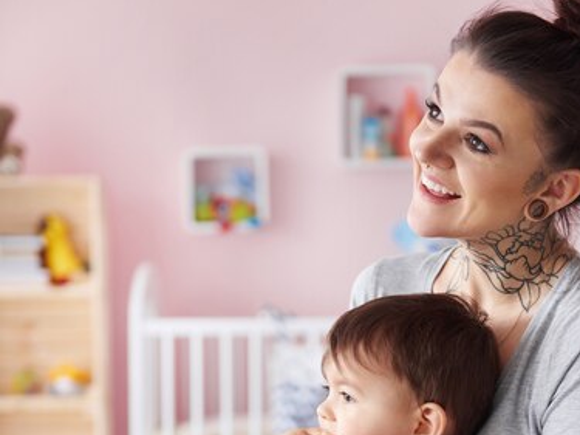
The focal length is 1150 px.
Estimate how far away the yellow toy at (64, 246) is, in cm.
373.2
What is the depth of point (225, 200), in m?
4.059
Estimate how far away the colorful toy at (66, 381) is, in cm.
373.8
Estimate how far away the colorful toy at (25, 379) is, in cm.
383.4
